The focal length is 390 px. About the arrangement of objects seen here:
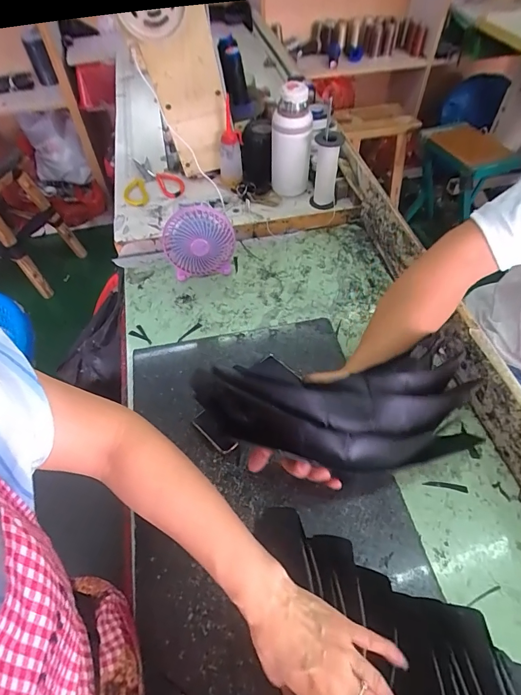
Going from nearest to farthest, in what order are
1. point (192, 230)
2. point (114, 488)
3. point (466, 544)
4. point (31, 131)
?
point (114, 488)
point (466, 544)
point (192, 230)
point (31, 131)

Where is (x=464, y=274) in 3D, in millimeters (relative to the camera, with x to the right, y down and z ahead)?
(288, -102, 550)

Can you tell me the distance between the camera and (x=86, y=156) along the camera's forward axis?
1.851m

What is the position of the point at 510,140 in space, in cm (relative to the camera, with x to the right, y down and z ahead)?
(139.8, -116.3, 218.5)

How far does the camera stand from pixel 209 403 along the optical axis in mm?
450

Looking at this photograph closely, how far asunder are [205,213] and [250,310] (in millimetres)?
198

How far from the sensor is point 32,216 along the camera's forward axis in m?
1.848

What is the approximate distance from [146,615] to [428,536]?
0.349m

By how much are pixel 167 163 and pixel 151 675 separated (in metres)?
1.007

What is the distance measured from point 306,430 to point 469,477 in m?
0.304

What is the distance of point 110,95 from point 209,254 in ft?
3.889

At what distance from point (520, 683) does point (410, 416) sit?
0.829 feet

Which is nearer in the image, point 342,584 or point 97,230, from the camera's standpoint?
point 342,584

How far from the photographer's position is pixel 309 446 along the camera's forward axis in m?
0.393

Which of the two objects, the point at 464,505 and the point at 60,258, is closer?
the point at 464,505

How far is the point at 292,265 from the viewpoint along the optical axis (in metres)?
0.808

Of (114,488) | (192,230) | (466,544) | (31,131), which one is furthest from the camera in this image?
(31,131)

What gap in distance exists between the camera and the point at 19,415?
270 millimetres

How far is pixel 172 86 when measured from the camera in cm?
77.3

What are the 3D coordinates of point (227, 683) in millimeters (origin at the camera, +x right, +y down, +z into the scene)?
(-33, 338, 393)

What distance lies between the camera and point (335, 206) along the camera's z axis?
87.4 centimetres

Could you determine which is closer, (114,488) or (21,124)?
(114,488)

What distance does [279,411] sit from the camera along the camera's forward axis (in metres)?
0.388
